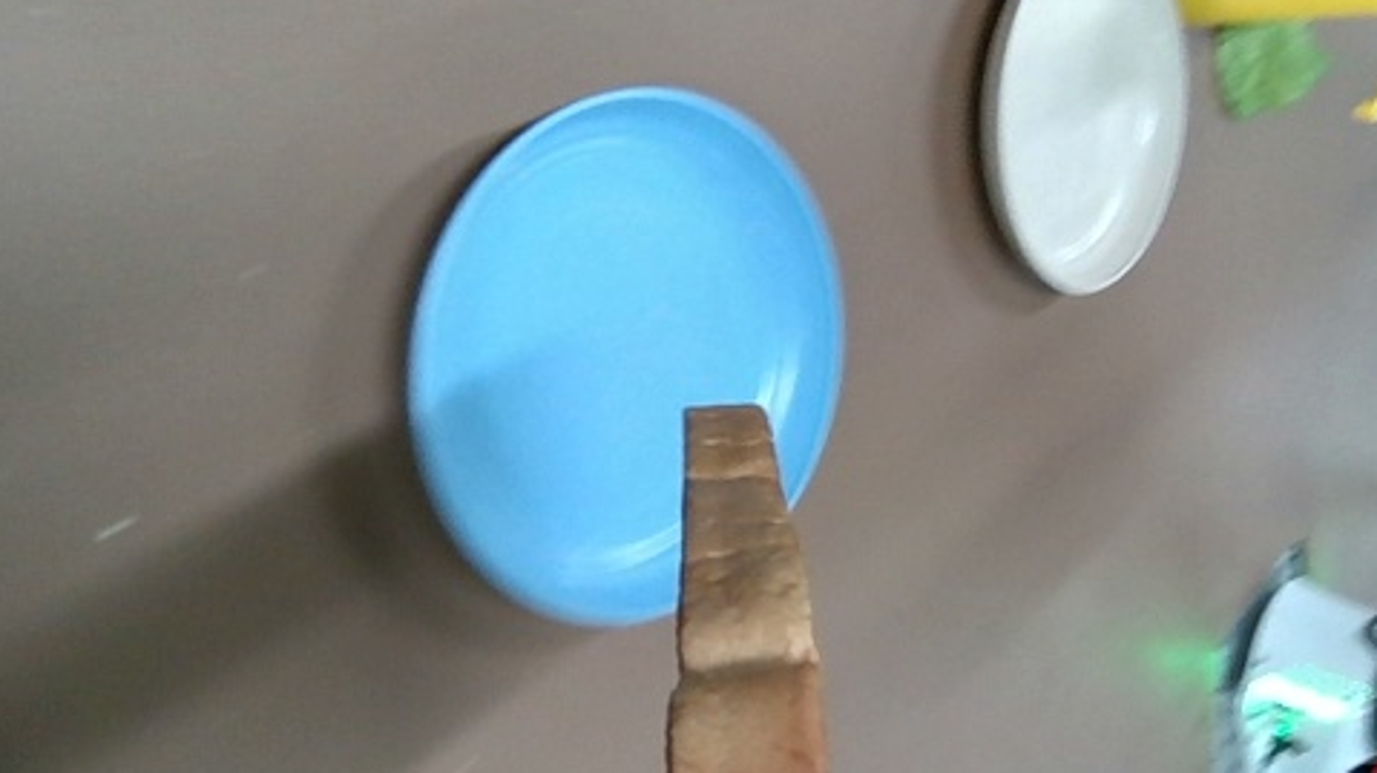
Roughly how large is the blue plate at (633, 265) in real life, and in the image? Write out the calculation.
Real span ≈ 20.1 cm
Edges: (625, 90), (625, 622)
Span in the image = 622 - 90 = 532 px
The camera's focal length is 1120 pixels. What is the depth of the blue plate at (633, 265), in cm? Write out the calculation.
Distance = focal length × real span / span in the image = 1120 × 20.1 / 532 = 42.3 cm
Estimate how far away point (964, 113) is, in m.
0.58
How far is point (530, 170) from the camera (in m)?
0.39
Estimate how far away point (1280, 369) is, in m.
0.98
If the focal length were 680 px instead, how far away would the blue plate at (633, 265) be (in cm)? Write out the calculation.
Distance = focal length × real span / span in the image = 680 × 20.1 / 532 = 25.7 cm
